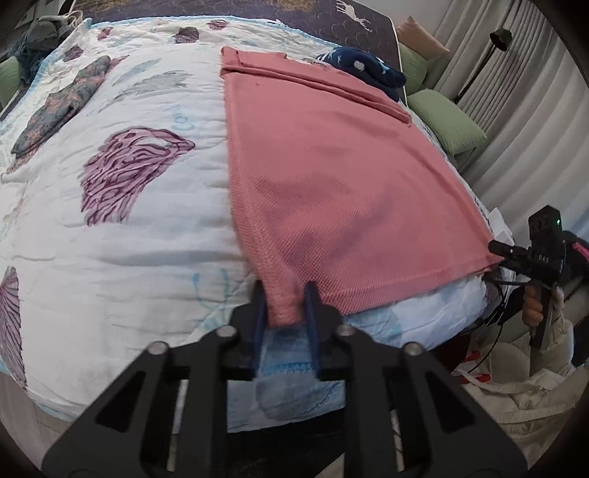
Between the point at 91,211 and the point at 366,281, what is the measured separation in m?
0.186

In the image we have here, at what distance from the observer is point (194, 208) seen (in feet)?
0.420

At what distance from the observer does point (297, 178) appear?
159 mm

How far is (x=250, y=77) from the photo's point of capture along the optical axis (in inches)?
10.16

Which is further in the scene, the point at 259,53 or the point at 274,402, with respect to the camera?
the point at 259,53

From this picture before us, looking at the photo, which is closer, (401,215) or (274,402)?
(274,402)

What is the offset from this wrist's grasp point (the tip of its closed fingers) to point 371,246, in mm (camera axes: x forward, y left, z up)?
(19, -61, 24)

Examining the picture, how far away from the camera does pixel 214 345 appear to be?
0.069 m

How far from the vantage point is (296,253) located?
0.412ft

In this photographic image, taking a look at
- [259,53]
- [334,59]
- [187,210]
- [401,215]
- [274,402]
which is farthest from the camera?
[334,59]

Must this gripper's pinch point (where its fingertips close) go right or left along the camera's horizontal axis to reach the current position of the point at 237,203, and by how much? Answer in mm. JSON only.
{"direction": "left", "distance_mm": 28}

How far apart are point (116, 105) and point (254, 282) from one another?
0.271 meters

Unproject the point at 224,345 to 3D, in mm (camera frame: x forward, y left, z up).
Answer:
(70, 21, -40)

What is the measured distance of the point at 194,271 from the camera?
111mm

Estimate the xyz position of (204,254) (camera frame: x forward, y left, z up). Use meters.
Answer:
(0.117, 0.043, -0.012)

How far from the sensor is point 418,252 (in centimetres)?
16.7

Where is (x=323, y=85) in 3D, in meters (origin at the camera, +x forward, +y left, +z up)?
(0.307, -0.063, 0.238)

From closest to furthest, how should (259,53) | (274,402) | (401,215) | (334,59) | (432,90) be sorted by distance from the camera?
(274,402)
(401,215)
(259,53)
(334,59)
(432,90)

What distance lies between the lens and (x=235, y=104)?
0.199m

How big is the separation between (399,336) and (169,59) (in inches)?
20.83

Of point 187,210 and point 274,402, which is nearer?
point 274,402

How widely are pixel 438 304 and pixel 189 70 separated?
0.426 m

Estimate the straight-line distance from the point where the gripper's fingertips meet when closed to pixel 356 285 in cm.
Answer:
4.4

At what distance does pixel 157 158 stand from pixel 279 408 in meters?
0.183

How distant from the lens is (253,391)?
3.68 inches

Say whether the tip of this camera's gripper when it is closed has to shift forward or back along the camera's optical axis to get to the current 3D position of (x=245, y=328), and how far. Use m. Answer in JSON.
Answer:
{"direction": "back", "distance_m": 0.051}

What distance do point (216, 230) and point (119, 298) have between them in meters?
0.068
